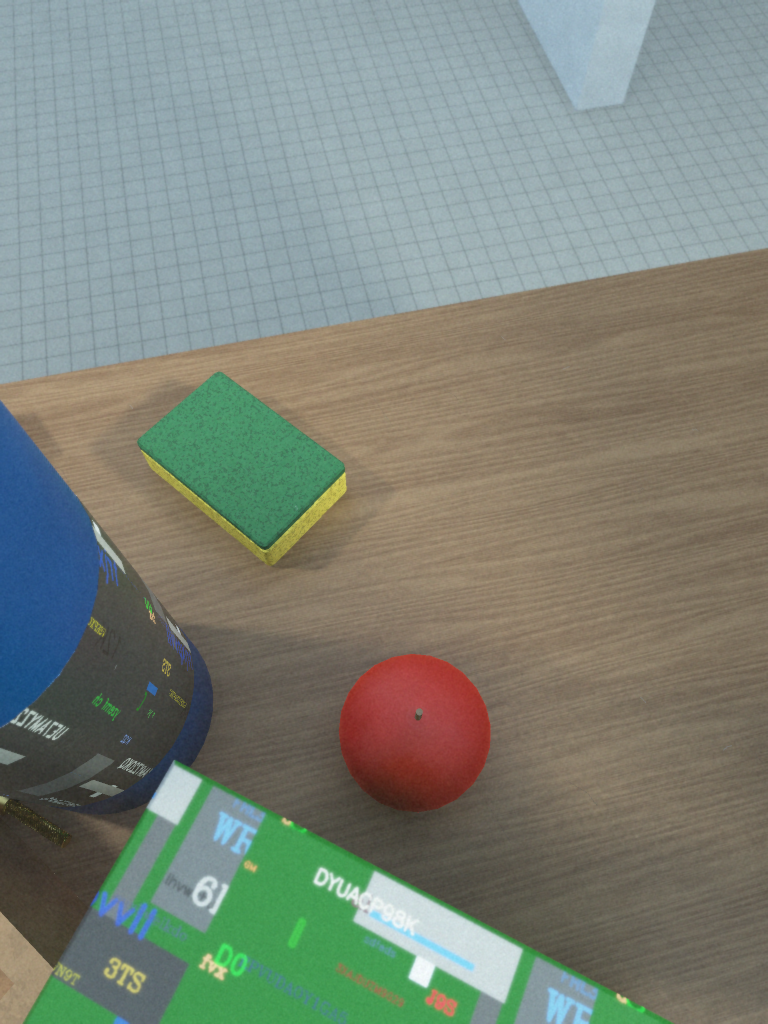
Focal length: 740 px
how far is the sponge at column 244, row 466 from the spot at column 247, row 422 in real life roughly 2.5 centimeters
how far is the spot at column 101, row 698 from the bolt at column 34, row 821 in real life roughly 13.6 centimeters
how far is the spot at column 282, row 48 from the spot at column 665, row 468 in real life roughly 159.0 centimeters
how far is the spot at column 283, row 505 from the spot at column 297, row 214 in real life roughly 116.6 centimeters
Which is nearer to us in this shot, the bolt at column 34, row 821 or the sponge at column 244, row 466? the bolt
